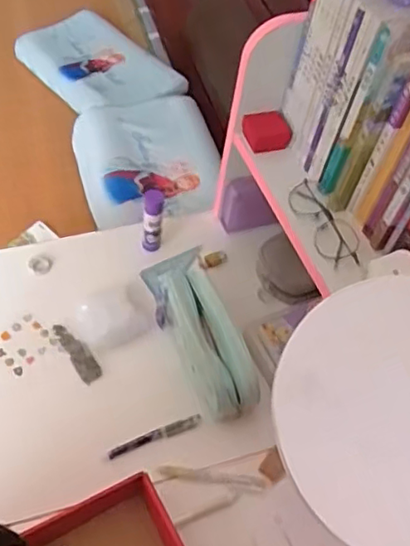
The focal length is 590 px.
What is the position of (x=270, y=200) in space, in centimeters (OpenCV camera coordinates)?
(10.3, -11.6, 94.7)

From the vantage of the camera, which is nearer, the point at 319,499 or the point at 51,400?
the point at 319,499

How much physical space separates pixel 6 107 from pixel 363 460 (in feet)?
4.60

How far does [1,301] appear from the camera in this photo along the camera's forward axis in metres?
0.83

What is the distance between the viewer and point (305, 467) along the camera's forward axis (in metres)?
0.33

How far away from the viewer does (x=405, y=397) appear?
33.7 centimetres

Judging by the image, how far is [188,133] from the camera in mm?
1288

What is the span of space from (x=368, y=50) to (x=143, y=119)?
2.512ft

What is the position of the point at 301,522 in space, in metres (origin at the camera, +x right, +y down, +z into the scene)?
(0.104, 0.274, 0.680)

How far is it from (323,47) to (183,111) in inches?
26.15

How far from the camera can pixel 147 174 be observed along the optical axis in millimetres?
1188

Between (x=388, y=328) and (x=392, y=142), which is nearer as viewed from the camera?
(x=388, y=328)

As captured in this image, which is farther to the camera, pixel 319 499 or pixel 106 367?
pixel 106 367

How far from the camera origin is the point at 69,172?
150.5 centimetres

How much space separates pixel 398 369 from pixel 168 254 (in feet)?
2.03

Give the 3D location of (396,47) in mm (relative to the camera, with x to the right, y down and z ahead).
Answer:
(191, -229, 604)

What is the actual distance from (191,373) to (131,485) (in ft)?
0.57

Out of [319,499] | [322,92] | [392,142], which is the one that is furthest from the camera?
[322,92]

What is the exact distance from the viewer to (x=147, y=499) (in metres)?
0.65

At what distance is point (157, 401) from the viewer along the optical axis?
0.77 metres

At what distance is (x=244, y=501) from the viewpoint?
71.2cm

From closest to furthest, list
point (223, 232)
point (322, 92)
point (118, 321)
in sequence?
point (322, 92)
point (118, 321)
point (223, 232)

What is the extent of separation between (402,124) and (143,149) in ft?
2.20
